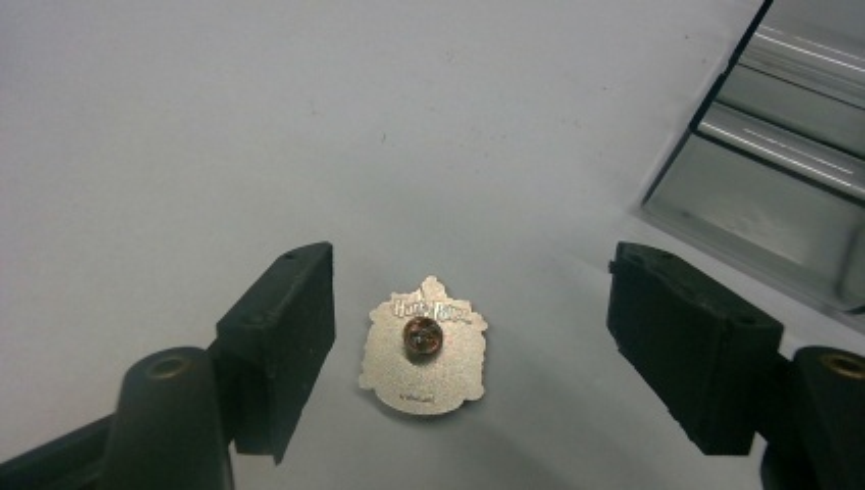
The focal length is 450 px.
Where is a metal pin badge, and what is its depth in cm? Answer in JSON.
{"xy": [421, 372], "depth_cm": 12.4}
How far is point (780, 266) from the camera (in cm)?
13.5
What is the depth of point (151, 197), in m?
0.16
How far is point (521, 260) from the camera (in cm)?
14.2
